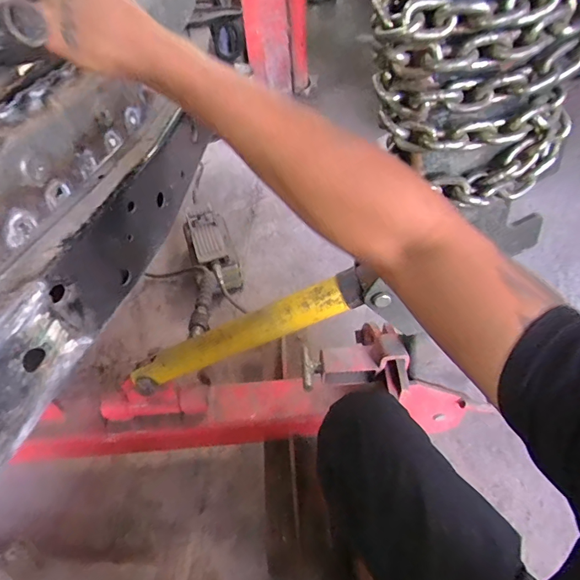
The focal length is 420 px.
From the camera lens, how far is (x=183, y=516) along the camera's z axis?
0.869 m

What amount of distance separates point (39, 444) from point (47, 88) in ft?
2.296

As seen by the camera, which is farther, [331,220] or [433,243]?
[331,220]

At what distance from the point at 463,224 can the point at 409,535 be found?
371 millimetres

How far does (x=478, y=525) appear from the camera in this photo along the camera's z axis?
484mm

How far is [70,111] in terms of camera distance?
0.411 m

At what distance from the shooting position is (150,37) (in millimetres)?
295

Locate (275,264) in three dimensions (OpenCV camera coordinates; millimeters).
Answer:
(-45, -81, 1341)

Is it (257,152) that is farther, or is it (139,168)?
(139,168)

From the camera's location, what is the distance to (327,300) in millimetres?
604

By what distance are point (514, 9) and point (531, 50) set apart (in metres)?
0.045

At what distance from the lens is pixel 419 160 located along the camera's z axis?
1.471 ft

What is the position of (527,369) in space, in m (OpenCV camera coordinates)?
(0.138, 0.046, 0.241)

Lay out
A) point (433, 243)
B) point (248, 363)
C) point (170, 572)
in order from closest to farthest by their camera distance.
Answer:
1. point (433, 243)
2. point (170, 572)
3. point (248, 363)

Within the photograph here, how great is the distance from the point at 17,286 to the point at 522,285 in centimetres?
38.9

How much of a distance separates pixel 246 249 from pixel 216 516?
2.599 feet

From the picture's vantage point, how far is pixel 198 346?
0.671 metres

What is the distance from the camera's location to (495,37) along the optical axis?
0.349m

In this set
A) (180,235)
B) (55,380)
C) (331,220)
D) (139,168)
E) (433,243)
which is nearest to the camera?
(433,243)

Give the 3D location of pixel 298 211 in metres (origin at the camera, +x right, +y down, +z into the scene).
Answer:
(0.007, -0.063, 0.336)

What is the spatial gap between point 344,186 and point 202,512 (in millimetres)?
817

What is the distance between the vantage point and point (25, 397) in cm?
37.1

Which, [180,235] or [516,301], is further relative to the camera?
[180,235]
